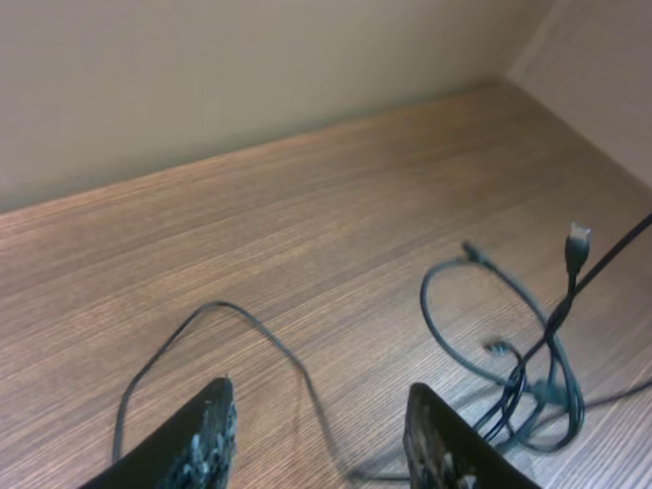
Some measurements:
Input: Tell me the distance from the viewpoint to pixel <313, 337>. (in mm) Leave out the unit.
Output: 441
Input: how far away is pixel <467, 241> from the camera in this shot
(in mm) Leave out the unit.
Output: 586
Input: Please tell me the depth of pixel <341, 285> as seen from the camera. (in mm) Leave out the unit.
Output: 489
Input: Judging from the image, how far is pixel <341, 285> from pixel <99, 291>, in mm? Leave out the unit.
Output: 243
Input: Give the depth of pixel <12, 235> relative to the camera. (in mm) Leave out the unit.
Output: 425
